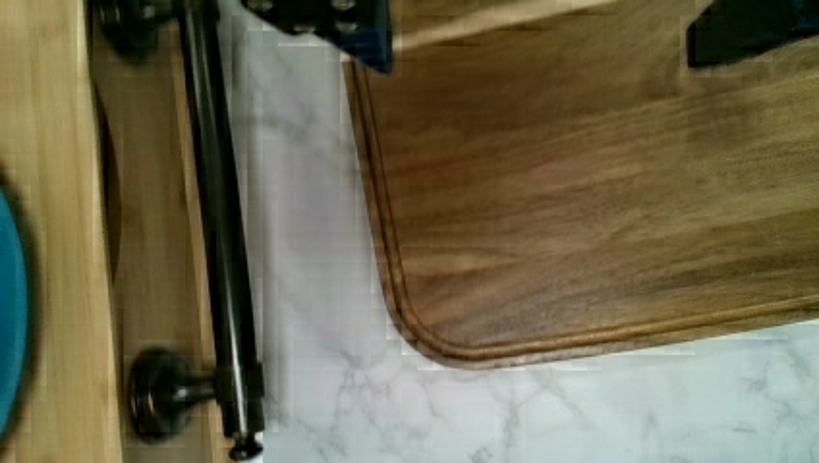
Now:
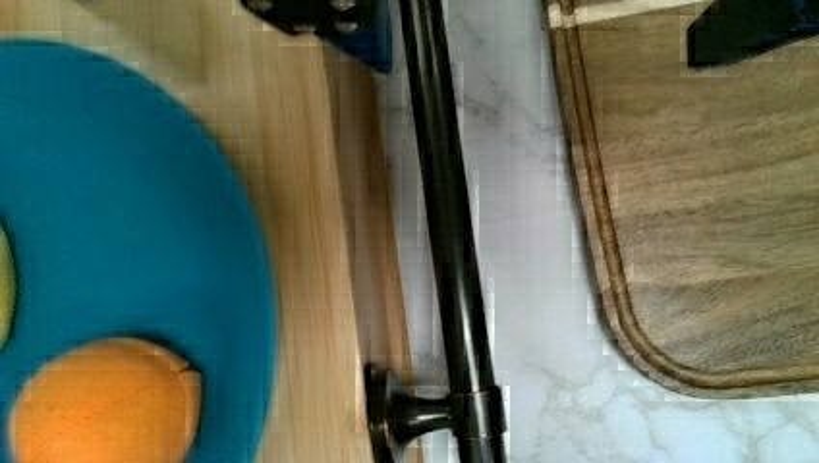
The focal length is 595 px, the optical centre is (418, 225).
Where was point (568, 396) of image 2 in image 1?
[362, 374]
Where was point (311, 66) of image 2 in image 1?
[83, 95]
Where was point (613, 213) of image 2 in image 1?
[393, 215]
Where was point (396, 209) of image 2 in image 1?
hidden
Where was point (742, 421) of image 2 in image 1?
[505, 390]
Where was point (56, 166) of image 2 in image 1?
out of view
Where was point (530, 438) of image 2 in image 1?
[329, 413]
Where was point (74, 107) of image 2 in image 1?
out of view
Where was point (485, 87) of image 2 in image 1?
[295, 110]
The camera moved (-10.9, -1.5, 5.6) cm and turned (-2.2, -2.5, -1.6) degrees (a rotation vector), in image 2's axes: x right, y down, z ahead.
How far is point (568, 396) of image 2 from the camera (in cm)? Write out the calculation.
Match in image 1: (362, 374)
Lens distortion: small
Corrected for the turn = (362, 374) rotated by (2.2, 2.5, 1.6) degrees = (385, 348)
Parallax in x = 385 - 568 = -183 px
Pixels from centre = 385 - 418 = -33 px
Depth = (focal length * move right - pixels from centre * move ahead) / parallax = (595 * (-10.9) - (-33) * 5.6) / (-183) = (-6485.5 - (-184.8)) / (-183) = -6300.7 / (-183) = 34.4 cm
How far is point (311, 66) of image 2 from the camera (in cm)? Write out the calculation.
Match in image 1: (83, 95)
Lens distortion: small
Corrected for the turn = (83, 95) rotated by (2.2, 2.5, 1.6) degrees = (117, 65)
Parallax in x = 117 - 311 = -194 px
Pixels from centre = 117 - 418 = -301 px
Depth = (focal length * move right - pixels from centre * move ahead) / parallax = (595 * (-10.9) - (-301) * 5.6) / (-194) = (-6485.5 - (-1685.6)) / (-194) = -4799.9 / (-194) = 24.7 cm
